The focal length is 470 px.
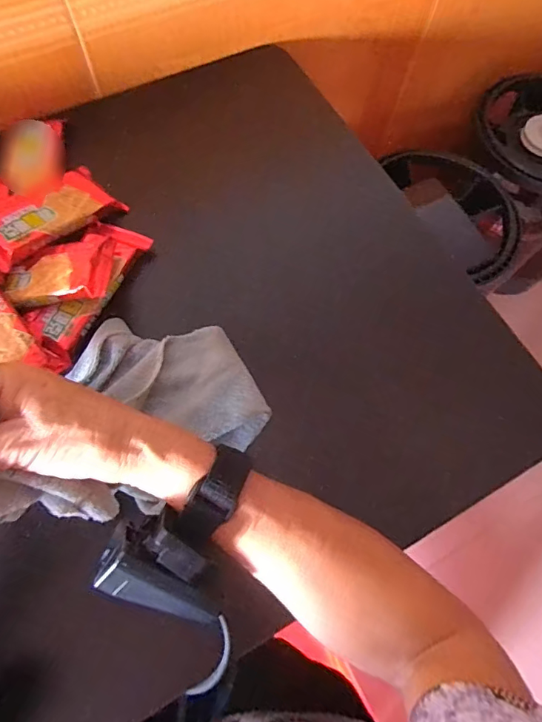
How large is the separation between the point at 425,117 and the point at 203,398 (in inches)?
27.42

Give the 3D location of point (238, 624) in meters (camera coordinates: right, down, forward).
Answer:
(-0.022, 0.164, 0.320)

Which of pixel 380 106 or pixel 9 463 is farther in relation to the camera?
pixel 380 106

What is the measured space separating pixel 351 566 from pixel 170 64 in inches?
19.34

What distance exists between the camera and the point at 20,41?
1.223 ft

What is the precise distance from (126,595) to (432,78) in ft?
2.545

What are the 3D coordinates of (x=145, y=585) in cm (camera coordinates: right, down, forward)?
(-6.7, 11.7, 26.4)

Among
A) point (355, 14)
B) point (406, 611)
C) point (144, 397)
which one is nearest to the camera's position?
point (406, 611)

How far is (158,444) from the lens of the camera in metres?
0.266

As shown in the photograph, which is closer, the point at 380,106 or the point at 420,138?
the point at 380,106

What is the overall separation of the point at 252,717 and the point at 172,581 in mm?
242

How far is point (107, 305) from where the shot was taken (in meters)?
0.381

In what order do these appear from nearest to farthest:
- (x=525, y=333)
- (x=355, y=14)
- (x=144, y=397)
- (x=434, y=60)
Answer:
1. (x=144, y=397)
2. (x=355, y=14)
3. (x=434, y=60)
4. (x=525, y=333)

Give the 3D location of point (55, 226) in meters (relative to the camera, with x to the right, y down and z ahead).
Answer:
(-0.175, -0.110, 0.365)

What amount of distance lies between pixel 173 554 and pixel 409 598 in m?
0.134

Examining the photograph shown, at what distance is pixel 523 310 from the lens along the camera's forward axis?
1.259 m

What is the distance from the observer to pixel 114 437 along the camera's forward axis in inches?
10.08

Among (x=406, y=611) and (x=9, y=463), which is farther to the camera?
(x=406, y=611)

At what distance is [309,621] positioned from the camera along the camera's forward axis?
0.291 metres

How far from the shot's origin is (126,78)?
17.86 inches

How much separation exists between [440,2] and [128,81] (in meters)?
0.415

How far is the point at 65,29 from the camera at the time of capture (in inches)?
15.00

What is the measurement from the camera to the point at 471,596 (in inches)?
40.27
